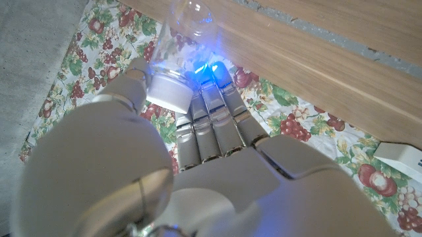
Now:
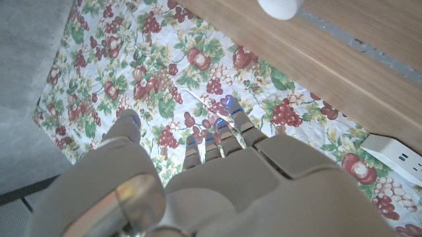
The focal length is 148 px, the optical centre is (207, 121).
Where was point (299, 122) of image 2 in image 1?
[308, 136]
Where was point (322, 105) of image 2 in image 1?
[328, 117]
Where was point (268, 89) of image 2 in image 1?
[271, 105]
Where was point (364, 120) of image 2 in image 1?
[374, 128]
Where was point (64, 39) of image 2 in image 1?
[61, 71]
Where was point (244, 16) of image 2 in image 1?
[248, 37]
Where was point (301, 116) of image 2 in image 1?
[308, 130]
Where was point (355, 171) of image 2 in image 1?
[374, 183]
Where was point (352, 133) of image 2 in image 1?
[363, 143]
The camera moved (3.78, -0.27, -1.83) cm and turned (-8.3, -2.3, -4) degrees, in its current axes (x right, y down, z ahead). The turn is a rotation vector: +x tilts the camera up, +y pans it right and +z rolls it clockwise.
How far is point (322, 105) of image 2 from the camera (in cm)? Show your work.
In image 1: (328, 117)
Lens distortion: small
With the camera's turn undone = (328, 117) rotated by (8.3, 2.3, 4) degrees = (340, 104)
Shift in x = 340 - 322 = 18 px
Pixels from centre = 340 - 207 = 133 px
Depth = (focal length * move right - pixels from centre * move ahead) / shift = (148 * 3.78 - 133 * (-1.83)) / 18 = (559.44 - (-243.39)) / 18 = 802.83 / 18 = 44.6 cm
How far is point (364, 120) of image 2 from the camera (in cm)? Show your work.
In image 1: (374, 128)
Lens distortion: small
With the camera's turn undone = (374, 128) rotated by (8.3, 2.3, 4) degrees = (388, 119)
Shift in x = 388 - 364 = 24 px
Pixels from centre = 388 - 207 = 181 px
Depth = (focal length * move right - pixels from centre * move ahead) / shift = (148 * 3.78 - 181 * (-1.83)) / 24 = (559.44 - (-331.23)) / 24 = 890.67 / 24 = 37.1 cm
